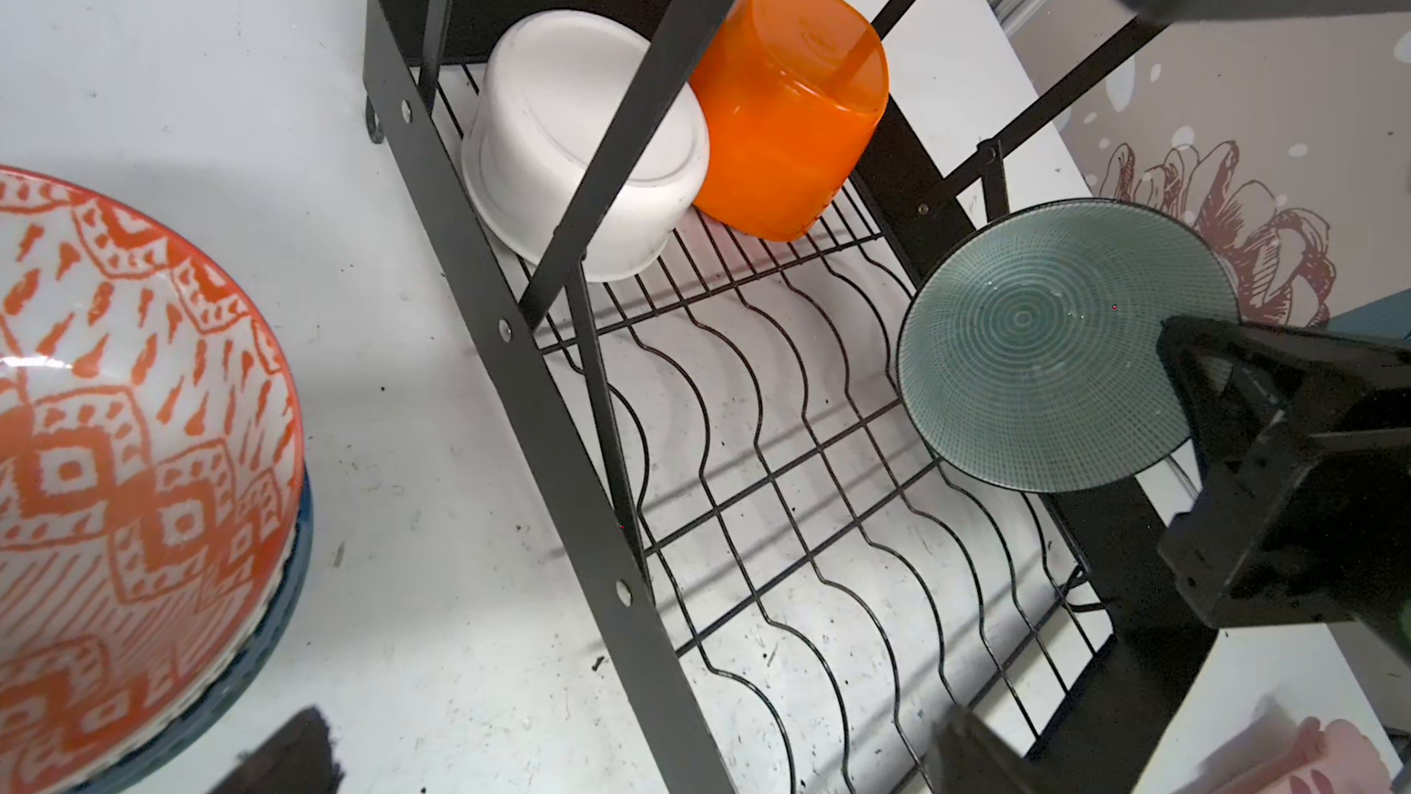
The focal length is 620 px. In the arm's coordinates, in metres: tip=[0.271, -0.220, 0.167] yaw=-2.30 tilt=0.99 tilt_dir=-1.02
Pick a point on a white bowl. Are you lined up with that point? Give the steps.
White bowl: at (567, 58)
Spot straight below the gripper: (449, 727)
Error right in the image ≈ 0.008 m
Error up in the image ≈ 0.233 m
Image right, in the arm's axes = (cos(yaw), sin(yaw)) = (cos(-2.30), sin(-2.30)) = (-0.666, -0.746)
Image up, in the arm's axes = (-sin(yaw), cos(yaw)) = (0.746, -0.666)
Move = error right · image right + error up · image up = 0.008 · (-0.666, -0.746) + 0.233 · (0.746, -0.666) = (0.168, -0.161) m
Goal = tip + move = (0.271, -0.220) + (0.168, -0.161) = (0.439, -0.381) m
Length of the move = √(0.168² + (-0.161)²) = 0.233 m
Lined up (within 0.02 m)? 0.233 ≥ 0.02, so no
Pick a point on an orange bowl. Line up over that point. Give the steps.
Orange bowl: at (793, 69)
Spot straight below the gripper: (449, 727)
Error right in the image ≈ 0.106 m
Error up in the image ≈ 0.245 m
Image right, in the arm's axes = (cos(yaw), sin(yaw)) = (cos(-2.30), sin(-2.30)) = (-0.666, -0.746)
Image up, in the arm's axes = (-sin(yaw), cos(yaw)) = (0.746, -0.666)
Move = error right · image right + error up · image up = 0.106 · (-0.666, -0.746) + 0.245 · (0.746, -0.666) = (0.112, -0.242) m
Goal = tip + move = (0.271, -0.220) + (0.112, -0.242) = (0.383, -0.462) m
Length of the move = √(0.112² + (-0.242)²) = 0.267 m
Already lined up (within 0.02 m)? 0.267 ≥ 0.02, so no
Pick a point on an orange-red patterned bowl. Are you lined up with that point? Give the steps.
Orange-red patterned bowl: at (28, 414)
Spot straight below the gripper: (449, 727)
Error right in the image ≈ -0.121 m
Error up in the image ≈ 0.066 m
Image right, in the arm's axes = (cos(yaw), sin(yaw)) = (cos(-2.30), sin(-2.30)) = (-0.666, -0.746)
Image up, in the arm's axes = (-sin(yaw), cos(yaw)) = (0.746, -0.666)
Move = error right · image right + error up · image up = -0.121 · (-0.666, -0.746) + 0.066 · (0.746, -0.666) = (0.130, 0.046) m
Goal = tip + move = (0.271, -0.220) + (0.130, 0.046) = (0.401, -0.174) m
Length of the move = √(0.130² + 0.046²) = 0.138 m
Lined up (within 0.02 m)? 0.138 ≥ 0.02, so no
